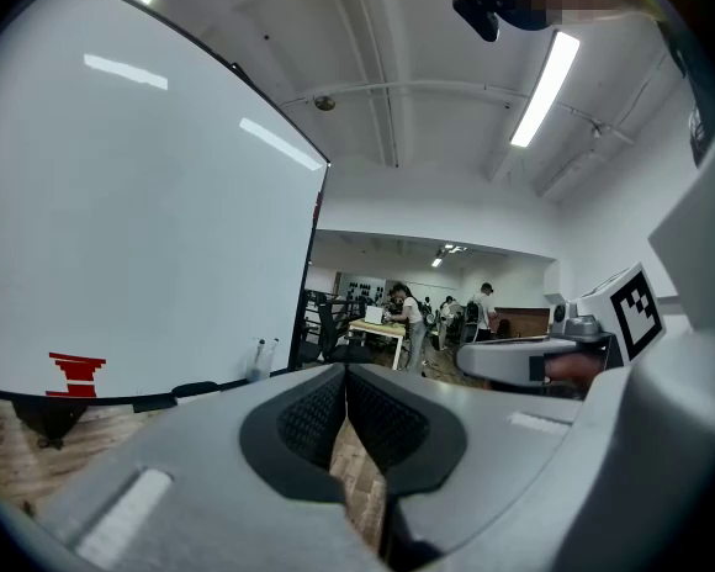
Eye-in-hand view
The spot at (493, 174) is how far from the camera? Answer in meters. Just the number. 2.146
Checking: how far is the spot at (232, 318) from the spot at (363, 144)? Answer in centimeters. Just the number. 309.5
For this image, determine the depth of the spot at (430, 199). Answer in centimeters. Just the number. 255.9
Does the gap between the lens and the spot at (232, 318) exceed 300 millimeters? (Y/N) Y
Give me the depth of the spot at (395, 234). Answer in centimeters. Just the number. 268.3
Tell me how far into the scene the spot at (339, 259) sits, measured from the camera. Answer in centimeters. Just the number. 466.1
